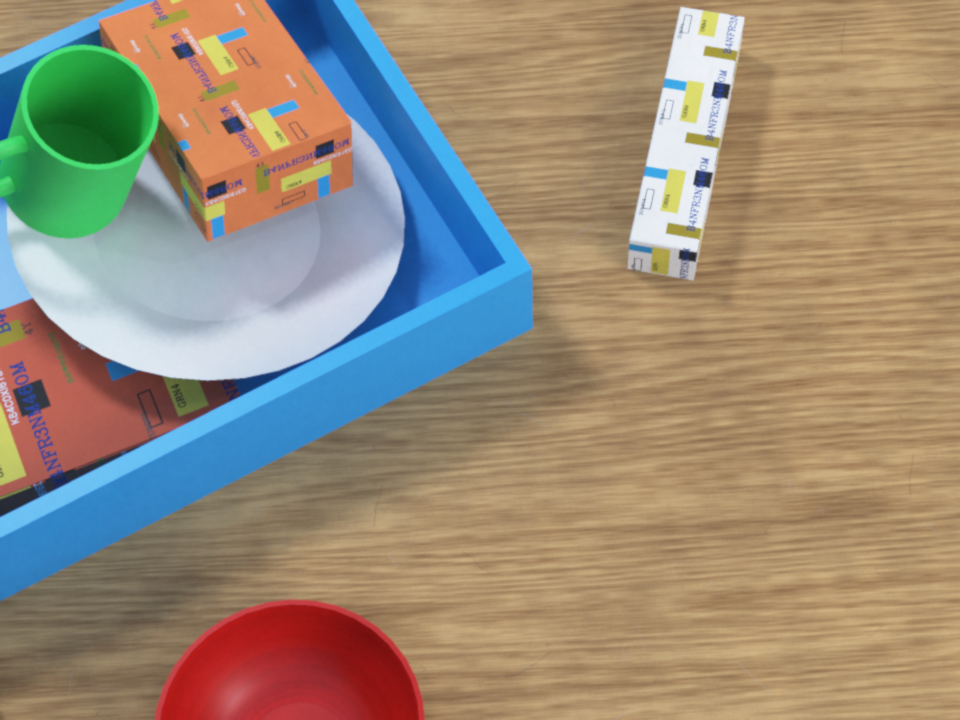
Operator: what depth is the box at 685,144 at
(A) 0.79 meters
(B) 1.34 meters
Robot: (B) 1.34 meters
Operator: What is the distance between the camera and the spot at 216,73?
(A) 1.30 meters
(B) 0.59 meters
Robot: (A) 1.30 meters
Operator: Camera distance of the spot at 138,492?
(A) 3.59 meters
(B) 1.76 meters
(C) 1.23 meters
(D) 2.51 meters
Robot: (C) 1.23 meters
Operator: From this vantage point, how far off is the spot at 542,454?
(A) 2.82 meters
(B) 1.28 meters
(C) 6.19 meters
Robot: (B) 1.28 meters
Operator: What's the distance from my viewpoint to the spot at 257,110?
(A) 1.28 meters
(B) 0.32 meters
(C) 0.64 meters
Robot: (A) 1.28 meters
Operator: Please compute the straight-line distance between the box at 685,144 and the spot at 333,66.
(A) 0.36 meters
(B) 0.52 meters
(C) 0.17 meters
(D) 0.25 meters
Robot: (D) 0.25 meters
